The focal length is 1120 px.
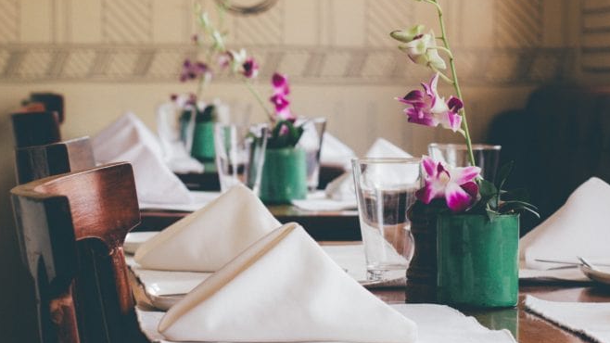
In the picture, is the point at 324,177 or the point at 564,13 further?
the point at 564,13

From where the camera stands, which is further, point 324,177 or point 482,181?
point 324,177

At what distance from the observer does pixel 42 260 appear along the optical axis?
944 mm

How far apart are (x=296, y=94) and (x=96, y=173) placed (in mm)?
3119

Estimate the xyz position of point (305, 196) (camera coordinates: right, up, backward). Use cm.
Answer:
(0, -6, -254)

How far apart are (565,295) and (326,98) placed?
294 cm

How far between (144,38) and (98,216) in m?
3.11

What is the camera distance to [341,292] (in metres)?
1.06

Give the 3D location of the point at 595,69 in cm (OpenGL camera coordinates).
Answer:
(106, 37, -411)

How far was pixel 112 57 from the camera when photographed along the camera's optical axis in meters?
4.15

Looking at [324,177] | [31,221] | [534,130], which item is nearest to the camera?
[31,221]

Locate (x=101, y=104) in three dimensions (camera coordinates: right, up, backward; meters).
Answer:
(-0.76, 0.25, -4.15)

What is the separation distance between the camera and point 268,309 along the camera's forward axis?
104 centimetres

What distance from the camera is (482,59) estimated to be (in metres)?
4.36

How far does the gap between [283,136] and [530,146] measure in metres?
1.74

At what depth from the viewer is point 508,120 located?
4.24m

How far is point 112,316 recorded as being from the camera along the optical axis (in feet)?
3.60

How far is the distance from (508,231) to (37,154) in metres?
0.67

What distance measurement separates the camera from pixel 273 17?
13.9 feet

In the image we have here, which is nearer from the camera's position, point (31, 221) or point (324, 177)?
point (31, 221)

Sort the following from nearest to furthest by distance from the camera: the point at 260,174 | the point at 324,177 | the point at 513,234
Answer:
the point at 513,234 → the point at 260,174 → the point at 324,177

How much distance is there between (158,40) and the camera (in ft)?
13.7

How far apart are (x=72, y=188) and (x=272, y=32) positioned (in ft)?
10.4
